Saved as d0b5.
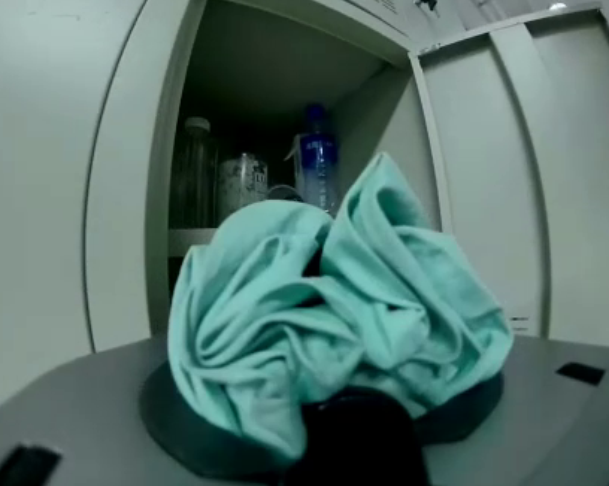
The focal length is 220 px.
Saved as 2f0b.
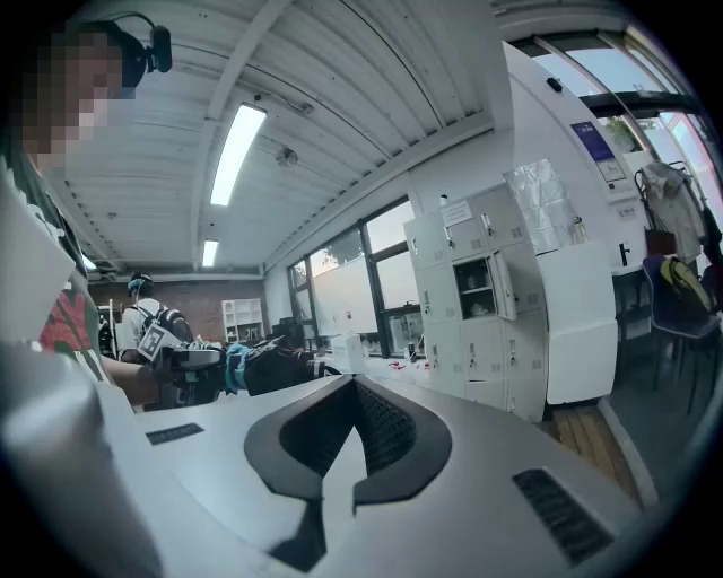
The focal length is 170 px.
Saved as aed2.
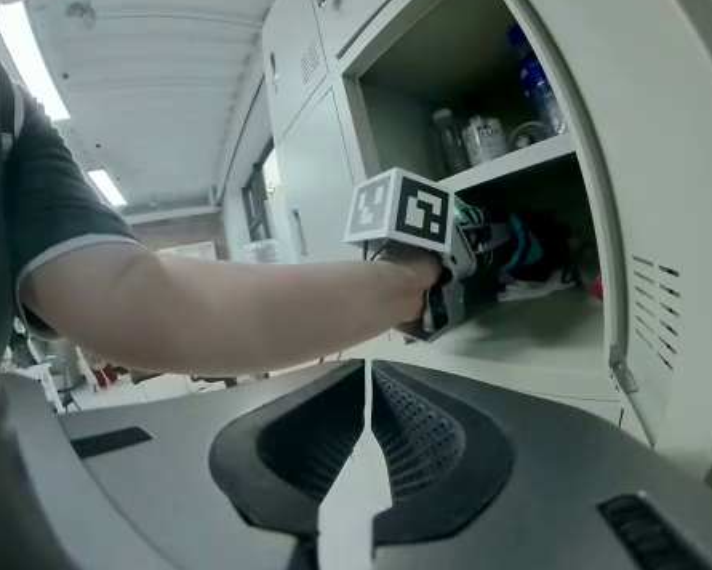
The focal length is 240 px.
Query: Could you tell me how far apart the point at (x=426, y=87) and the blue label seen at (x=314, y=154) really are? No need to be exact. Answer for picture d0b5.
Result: Somewhere around 21 centimetres.
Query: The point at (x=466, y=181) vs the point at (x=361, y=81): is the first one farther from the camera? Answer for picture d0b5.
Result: No.
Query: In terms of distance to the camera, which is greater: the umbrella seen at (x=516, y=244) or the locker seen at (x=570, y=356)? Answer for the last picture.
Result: Probably the umbrella.
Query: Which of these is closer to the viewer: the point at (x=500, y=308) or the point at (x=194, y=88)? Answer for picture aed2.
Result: The point at (x=500, y=308) is nearer.
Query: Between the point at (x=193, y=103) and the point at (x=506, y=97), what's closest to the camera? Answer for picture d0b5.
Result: Pretty sure it's the point at (x=506, y=97).
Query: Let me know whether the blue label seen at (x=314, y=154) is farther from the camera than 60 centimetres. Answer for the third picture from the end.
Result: No.
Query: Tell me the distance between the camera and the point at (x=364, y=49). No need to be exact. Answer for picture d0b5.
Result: Maybe 20 centimetres.
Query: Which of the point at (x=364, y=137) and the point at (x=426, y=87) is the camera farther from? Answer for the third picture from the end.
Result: The point at (x=364, y=137) is deeper.
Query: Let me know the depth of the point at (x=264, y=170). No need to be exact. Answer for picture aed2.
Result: About 292 centimetres.
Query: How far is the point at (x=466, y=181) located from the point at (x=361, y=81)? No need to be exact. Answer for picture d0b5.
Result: 23 centimetres or so.
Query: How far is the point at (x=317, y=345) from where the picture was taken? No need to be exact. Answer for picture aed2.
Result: Its depth is about 20 centimetres.
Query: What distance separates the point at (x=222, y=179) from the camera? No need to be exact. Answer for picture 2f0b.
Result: Approximately 116 centimetres.
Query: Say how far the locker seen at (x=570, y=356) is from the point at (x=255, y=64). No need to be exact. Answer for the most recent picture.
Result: About 249 centimetres.
